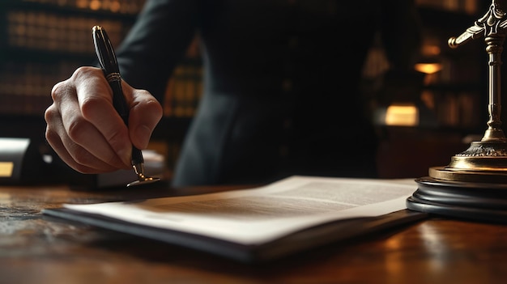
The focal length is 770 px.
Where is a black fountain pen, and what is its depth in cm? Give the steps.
Position in the image: (118, 94)
Endpoints: (97, 26), (144, 183)
Span in the image = √((144 − 97)² + (183 − 26)²) = 164 px
Real span ≈ 16.0 cm
Depth = focal length × real span ÷ span in the image = 770 × 16.0 ÷ 164 = 75.1 cm
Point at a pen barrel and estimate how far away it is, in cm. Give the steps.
Position in the image: (122, 110)
Endpoints: (112, 74), (138, 163)
Span in the image = √((138 − 112)² + (163 − 74)²) = 93 px
Real span ≈ 9.0 cm
Depth = focal length × real span ÷ span in the image = 770 × 9.0 ÷ 93 = 74.5 cm
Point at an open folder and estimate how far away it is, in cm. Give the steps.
Position in the image: (260, 214)
Endpoints: (43, 211), (425, 214)
Span in the image = √((425 − 43)² + (214 − 211)²) = 382 px
Real span ≈ 30.7 cm
Depth = focal length × real span ÷ span in the image = 770 × 30.7 ÷ 382 = 61.9 cm
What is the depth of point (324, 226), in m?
0.570
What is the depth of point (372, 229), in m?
0.605
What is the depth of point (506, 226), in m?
0.654
